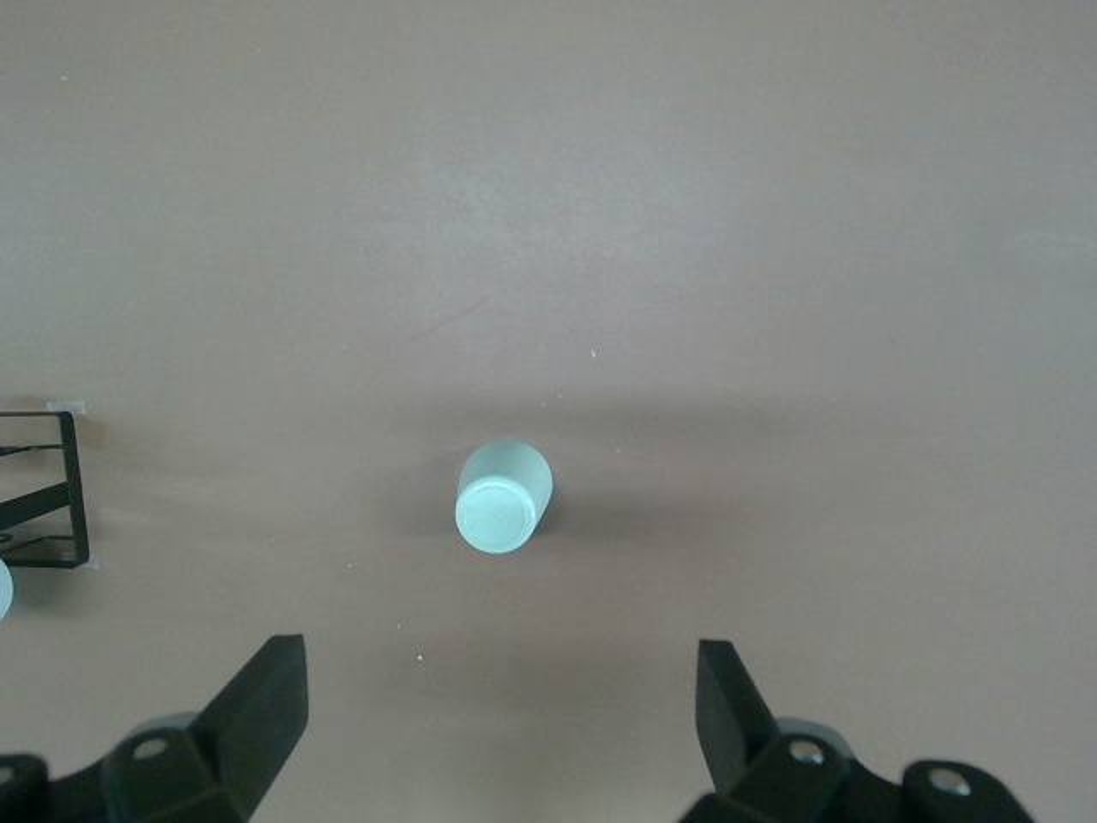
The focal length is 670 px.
grip width for the pale mint tumbler near x=504, y=487	6.5cm
